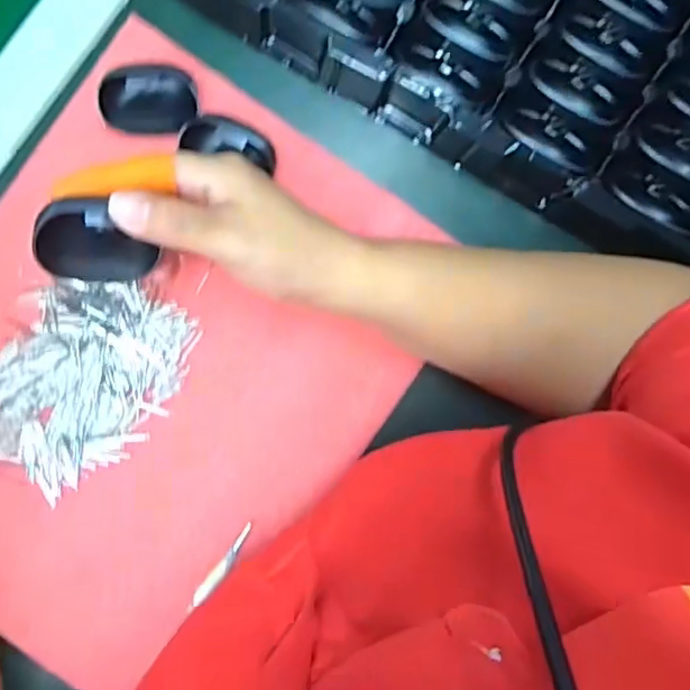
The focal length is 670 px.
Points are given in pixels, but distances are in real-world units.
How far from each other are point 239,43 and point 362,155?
0.335ft

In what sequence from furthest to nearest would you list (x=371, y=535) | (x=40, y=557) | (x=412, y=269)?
(x=40, y=557)
(x=412, y=269)
(x=371, y=535)

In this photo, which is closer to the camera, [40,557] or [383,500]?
[383,500]

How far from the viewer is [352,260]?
1.060ft

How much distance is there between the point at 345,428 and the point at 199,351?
0.098 metres

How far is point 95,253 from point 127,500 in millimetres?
158

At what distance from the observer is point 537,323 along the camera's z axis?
0.347 meters

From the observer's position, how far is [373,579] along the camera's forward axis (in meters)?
0.276

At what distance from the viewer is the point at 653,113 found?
39.6cm

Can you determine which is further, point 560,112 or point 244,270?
point 560,112

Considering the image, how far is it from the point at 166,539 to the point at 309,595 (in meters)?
0.139

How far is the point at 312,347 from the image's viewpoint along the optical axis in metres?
0.402

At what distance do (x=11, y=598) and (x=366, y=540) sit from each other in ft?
0.743

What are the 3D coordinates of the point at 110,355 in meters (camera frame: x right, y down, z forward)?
(-0.140, 0.006, 0.392)

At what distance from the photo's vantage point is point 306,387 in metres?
0.404

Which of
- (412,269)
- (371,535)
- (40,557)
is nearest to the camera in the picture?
(371,535)

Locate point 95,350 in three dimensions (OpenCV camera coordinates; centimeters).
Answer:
(-14.8, 0.3, 39.1)

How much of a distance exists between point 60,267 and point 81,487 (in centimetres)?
15.0

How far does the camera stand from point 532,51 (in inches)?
15.31

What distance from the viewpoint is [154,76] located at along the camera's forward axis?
0.364 m

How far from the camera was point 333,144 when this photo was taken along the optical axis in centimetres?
42.0

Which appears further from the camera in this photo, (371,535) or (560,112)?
(560,112)

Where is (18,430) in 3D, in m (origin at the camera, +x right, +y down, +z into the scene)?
(-0.194, 0.050, 0.389)
